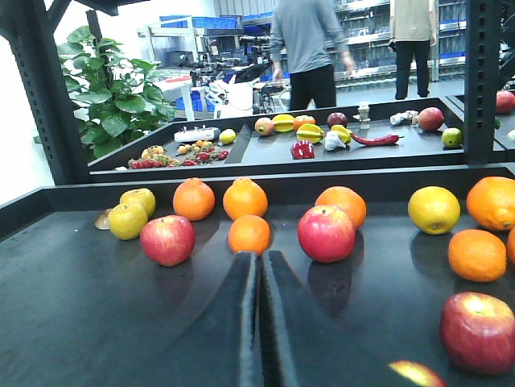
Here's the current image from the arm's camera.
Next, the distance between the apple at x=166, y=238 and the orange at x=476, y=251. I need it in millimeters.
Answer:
About 479 millimeters
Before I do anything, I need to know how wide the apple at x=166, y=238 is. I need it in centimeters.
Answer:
About 9.6 centimeters
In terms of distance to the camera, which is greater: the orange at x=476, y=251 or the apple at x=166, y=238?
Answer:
The apple
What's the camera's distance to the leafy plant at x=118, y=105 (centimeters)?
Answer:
About 237.5 centimeters
